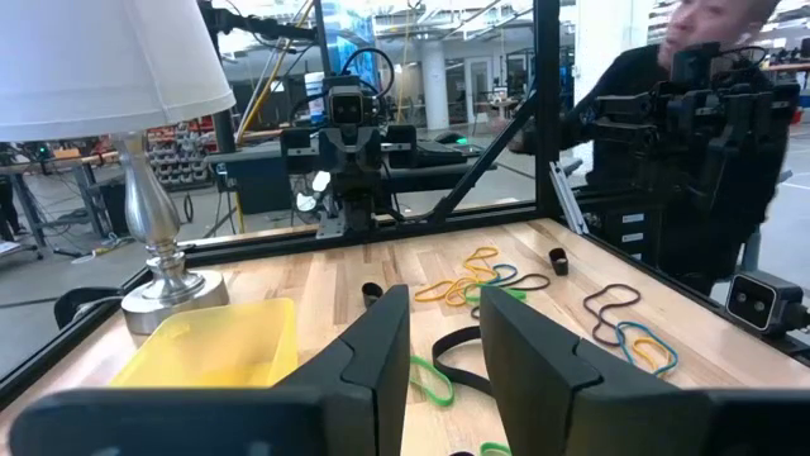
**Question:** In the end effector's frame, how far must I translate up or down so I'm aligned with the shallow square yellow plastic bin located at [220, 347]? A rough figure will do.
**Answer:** down 16 centimetres

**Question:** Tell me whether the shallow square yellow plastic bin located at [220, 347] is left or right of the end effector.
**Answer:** left

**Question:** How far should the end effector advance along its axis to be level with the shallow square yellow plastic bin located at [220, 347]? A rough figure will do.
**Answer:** 20 centimetres

